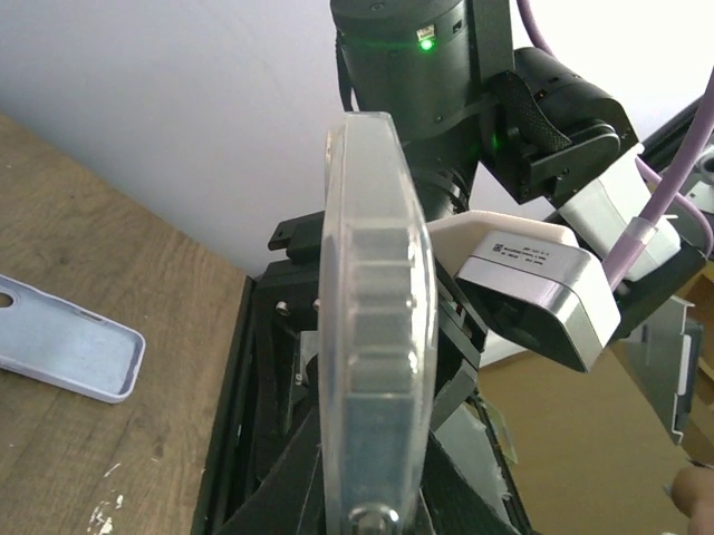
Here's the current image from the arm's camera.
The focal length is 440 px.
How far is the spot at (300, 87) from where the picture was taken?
Approximately 57 cm.
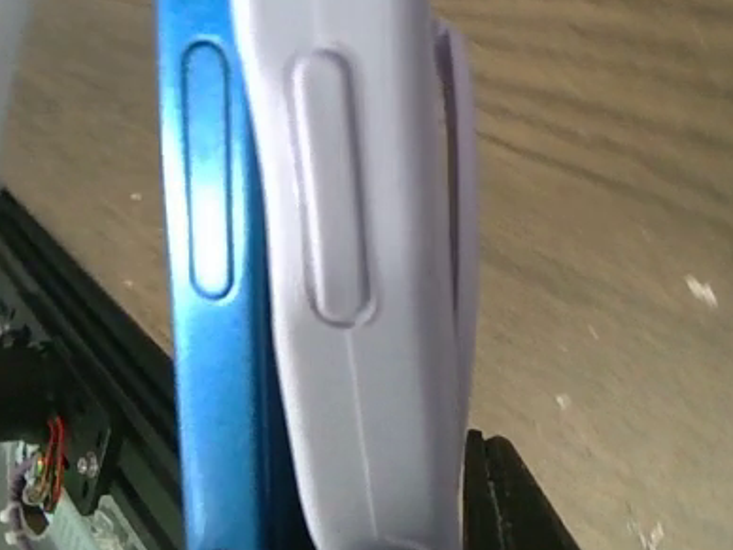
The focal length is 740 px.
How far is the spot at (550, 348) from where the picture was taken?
Approximately 25 cm.
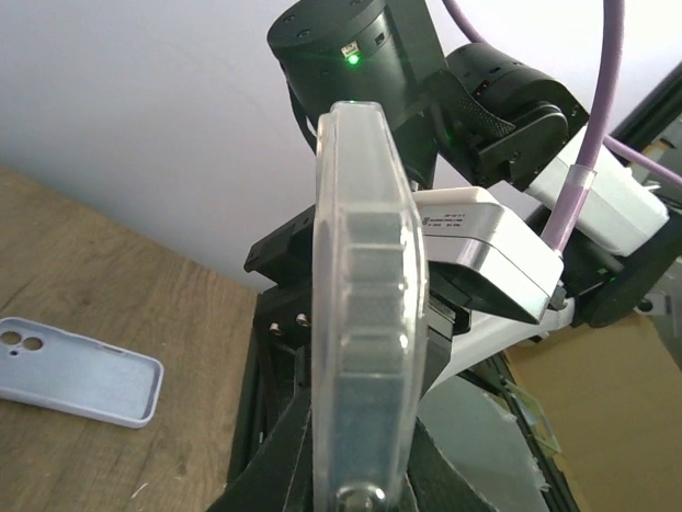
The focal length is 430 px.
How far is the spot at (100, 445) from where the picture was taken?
Approximately 37 cm.
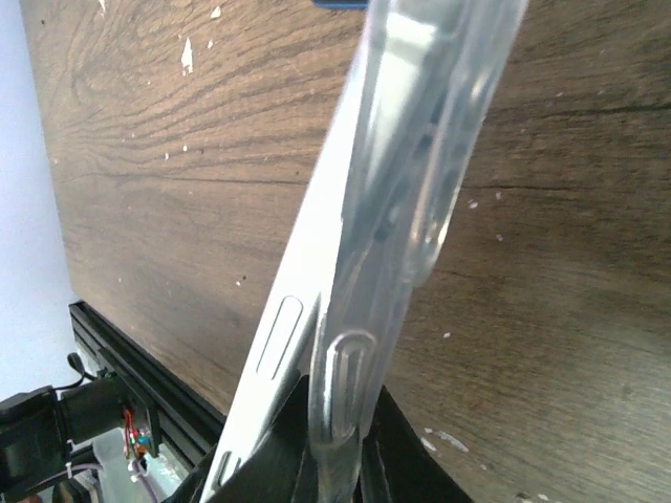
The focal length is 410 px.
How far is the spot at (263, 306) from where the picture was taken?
Approximately 24 cm.
